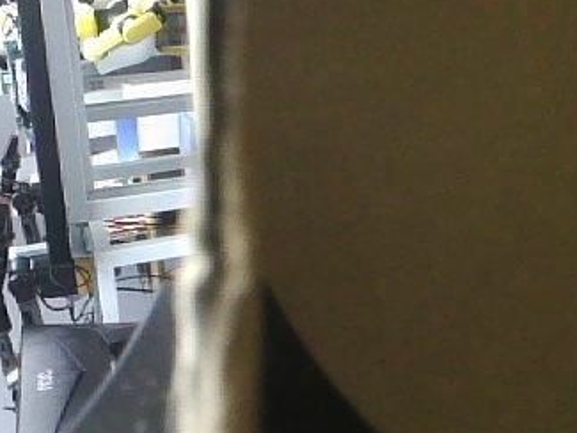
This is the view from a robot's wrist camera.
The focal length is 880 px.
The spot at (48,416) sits 1.39 metres from the camera.
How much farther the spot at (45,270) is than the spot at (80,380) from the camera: 0.40 metres.
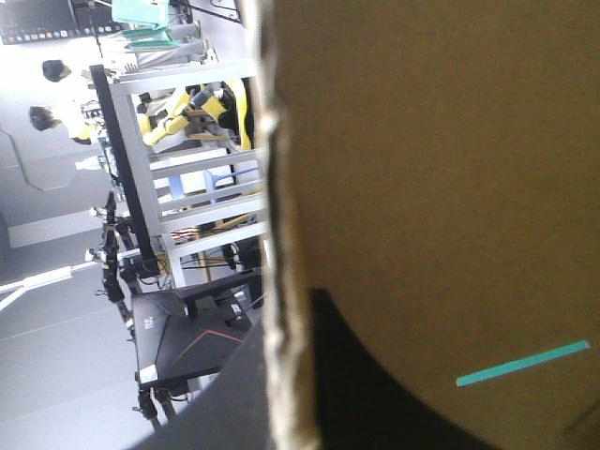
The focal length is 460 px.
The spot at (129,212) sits 1.73 metres from the camera.
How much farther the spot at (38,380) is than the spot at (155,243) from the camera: 1.31 metres.
